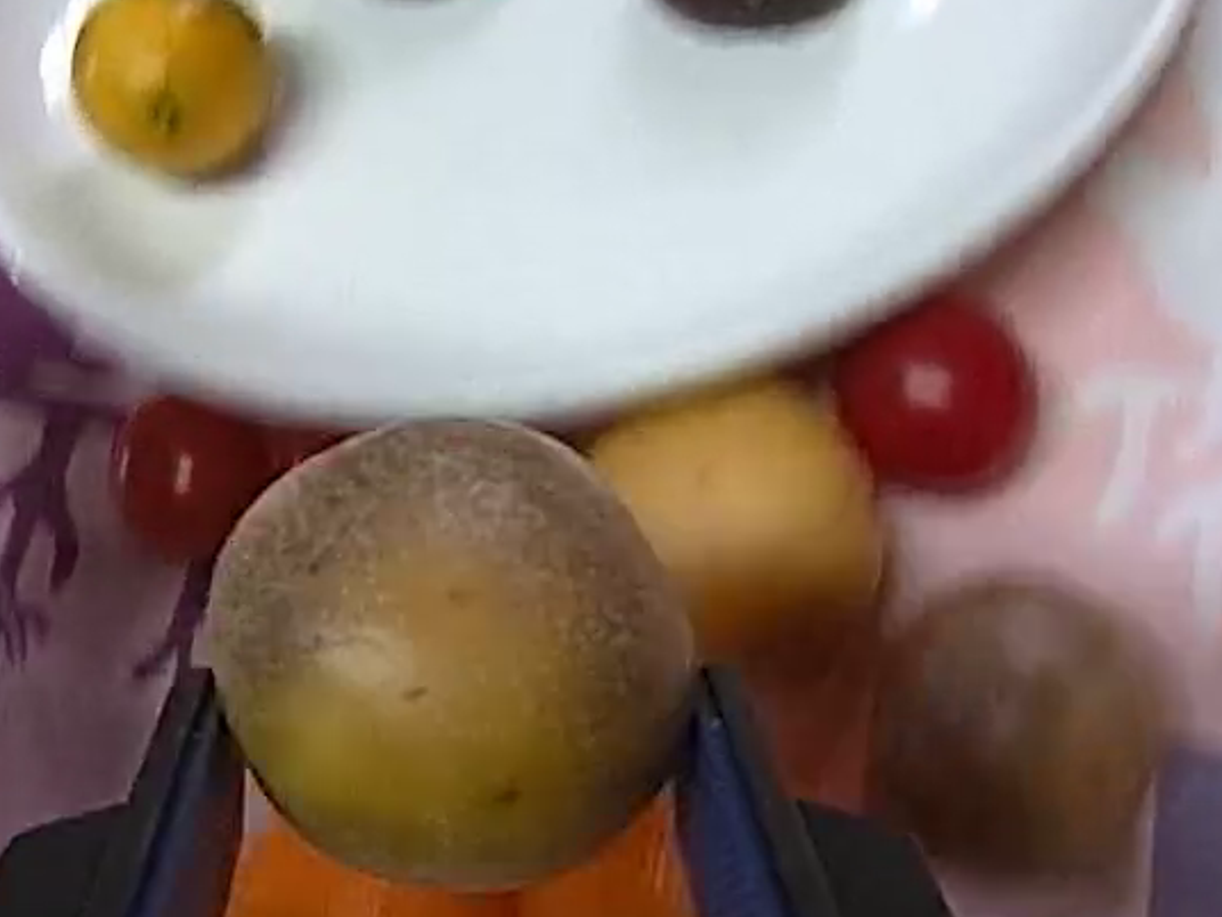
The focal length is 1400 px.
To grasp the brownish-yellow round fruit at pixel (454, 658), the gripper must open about 0.037 m.
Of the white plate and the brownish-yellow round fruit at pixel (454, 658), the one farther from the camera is the white plate.
